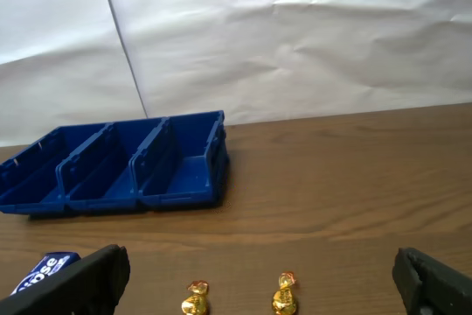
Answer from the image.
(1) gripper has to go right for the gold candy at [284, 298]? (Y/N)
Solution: Y
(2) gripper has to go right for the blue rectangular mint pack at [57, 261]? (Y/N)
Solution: N
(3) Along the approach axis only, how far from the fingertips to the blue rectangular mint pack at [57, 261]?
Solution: ~0.140m
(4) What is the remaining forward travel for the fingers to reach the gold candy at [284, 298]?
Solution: ~0.092m
